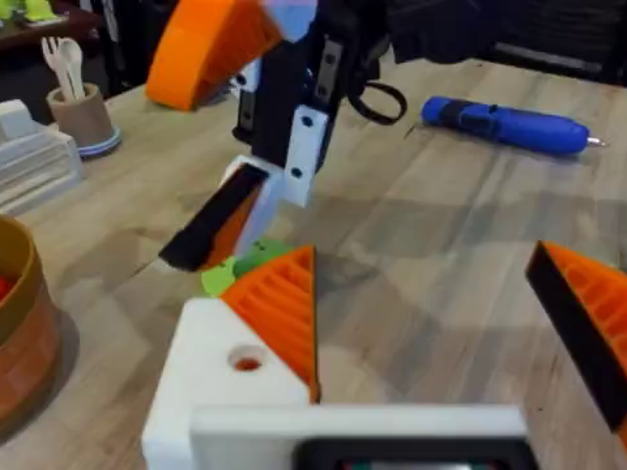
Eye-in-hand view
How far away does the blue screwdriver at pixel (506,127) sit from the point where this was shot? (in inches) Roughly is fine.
About 24 in

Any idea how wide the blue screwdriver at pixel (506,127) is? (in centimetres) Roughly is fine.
About 4 cm

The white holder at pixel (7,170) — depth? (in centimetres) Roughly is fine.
About 48 cm

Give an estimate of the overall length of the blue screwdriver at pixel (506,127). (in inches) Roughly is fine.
About 9 in

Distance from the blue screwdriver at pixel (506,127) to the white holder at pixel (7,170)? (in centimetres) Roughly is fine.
About 57 cm

